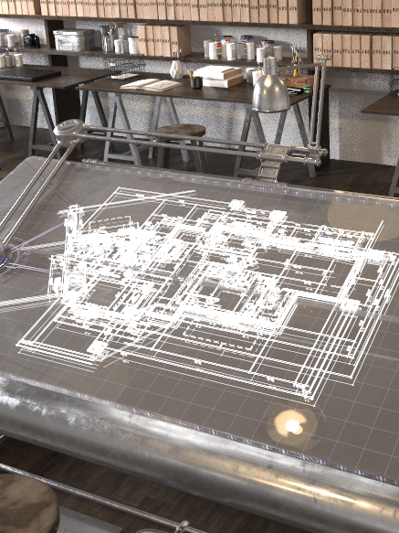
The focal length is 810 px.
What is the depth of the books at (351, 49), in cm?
547.4
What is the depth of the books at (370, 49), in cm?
541.4
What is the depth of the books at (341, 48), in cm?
549.6
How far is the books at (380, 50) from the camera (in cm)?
538.8
